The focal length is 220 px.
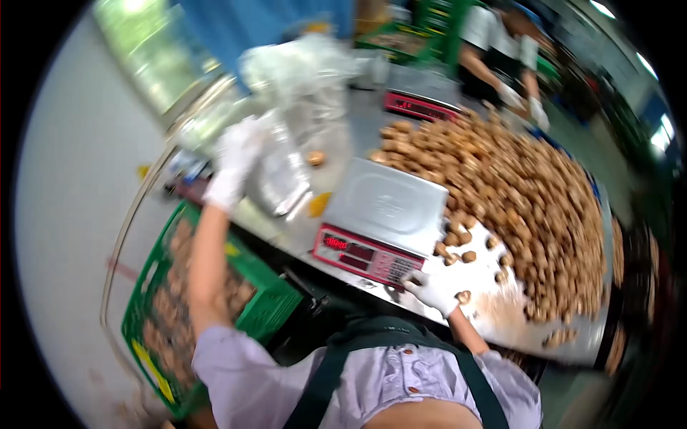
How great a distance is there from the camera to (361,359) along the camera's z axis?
260 millimetres

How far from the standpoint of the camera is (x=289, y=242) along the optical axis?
658 millimetres

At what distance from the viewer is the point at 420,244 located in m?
0.548

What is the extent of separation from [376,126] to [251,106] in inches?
21.52

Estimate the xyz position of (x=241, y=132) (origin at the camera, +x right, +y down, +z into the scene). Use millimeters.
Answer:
(-205, -163, 349)

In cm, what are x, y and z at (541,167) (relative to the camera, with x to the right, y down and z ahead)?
(61.8, -17.0, 49.8)

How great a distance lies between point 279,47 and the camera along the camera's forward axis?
0.421m

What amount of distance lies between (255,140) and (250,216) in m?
0.402

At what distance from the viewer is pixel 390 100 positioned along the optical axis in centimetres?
80.8

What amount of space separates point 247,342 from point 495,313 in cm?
68.2

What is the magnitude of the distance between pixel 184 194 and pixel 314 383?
0.952 metres

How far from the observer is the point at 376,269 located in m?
0.576

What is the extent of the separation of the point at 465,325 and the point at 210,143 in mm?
644

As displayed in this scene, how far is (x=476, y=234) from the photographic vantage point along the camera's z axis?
0.622m

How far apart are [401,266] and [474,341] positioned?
27.3 centimetres

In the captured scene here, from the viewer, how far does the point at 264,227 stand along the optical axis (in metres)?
0.682

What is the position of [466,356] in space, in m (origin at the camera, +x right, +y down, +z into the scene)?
(0.177, 0.211, 0.257)

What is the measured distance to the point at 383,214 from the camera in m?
0.564
